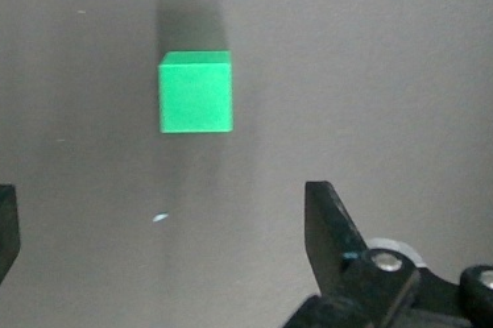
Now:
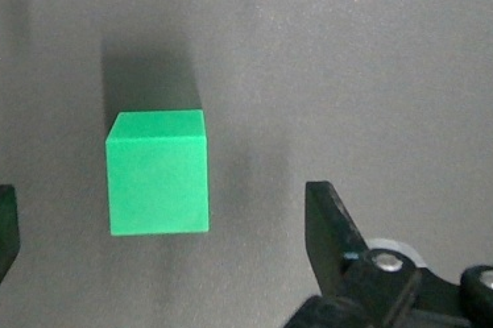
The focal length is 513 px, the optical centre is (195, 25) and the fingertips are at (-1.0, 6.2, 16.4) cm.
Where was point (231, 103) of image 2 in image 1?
[250, 46]
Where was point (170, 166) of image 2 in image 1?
[206, 85]
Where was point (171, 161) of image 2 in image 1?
[207, 81]
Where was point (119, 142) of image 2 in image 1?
[168, 67]
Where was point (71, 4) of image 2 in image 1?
out of view
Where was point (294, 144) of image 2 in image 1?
[297, 78]
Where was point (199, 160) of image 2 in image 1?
[227, 82]
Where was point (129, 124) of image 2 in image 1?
[176, 57]
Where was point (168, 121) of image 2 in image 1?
[204, 56]
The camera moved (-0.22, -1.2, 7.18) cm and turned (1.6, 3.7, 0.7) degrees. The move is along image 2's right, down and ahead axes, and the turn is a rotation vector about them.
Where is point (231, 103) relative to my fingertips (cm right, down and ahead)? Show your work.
Same point in image 1: (250, 46)
Lens distortion: small
Without the rotation = (250, 46) rotated by (-1.6, -3.7, -0.7) degrees = (217, 60)
Disparity in y = 60 - 103 = -43 px
Pixels from centre = 60 - 25 = 35 px
Depth = (focal length × move down - pixels from centre × move ahead) / disparity = (513 × (-1.2) - 35 × 7.18) / (-43) = (-615.6 - 251.3) / (-43) = -866.9 / (-43) = 20.2 cm
Right of the camera = (x - centre x) × depth / focal length = (231 - 195) × 20.2 / 513 = 1.4 cm
Down from the camera = (y - centre y) × depth / focal length = (103 - 25) × 20.2 / 513 = 3.1 cm
Offset = (right, down, depth) - fingertips = (1.4, 3.1, 20.2) - (-1.0, 6.2, 16.4) = (2.4, -3.1, 3.8) cm
Is that point where the fingertips would close? no
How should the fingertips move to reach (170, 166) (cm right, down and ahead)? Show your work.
Same point in image 1: (206, 85)
Lens distortion: small
Without the rotation = (206, 85) rotated by (-1.6, -3.7, -0.7) degrees = (174, 100)
Disparity in y = 100 - 166 = -66 px
Pixels from centre = 100 - 25 = 75 px
Depth = (focal length × move down - pixels from centre × move ahead) / disparity = (513 × (-1.2) - 75 × 7.18) / (-66) = (-615.6 - 538.5) / (-66) = -1154.1 / (-66) = 17.5 cm
Right of the camera = (x - centre x) × depth / focal length = (170 - 195) × 17.5 / 513 = -0.9 cm
Down from the camera = (y - centre y) × depth / focal length = (166 - 25) × 17.5 / 513 = 4.8 cm
Offset = (right, down, depth) - fingertips = (-0.9, 4.8, 17.5) - (-1.0, 6.2, 16.4) = (0.1, -1.4, 1.1) cm
Is that point where the fingertips would close? maybe
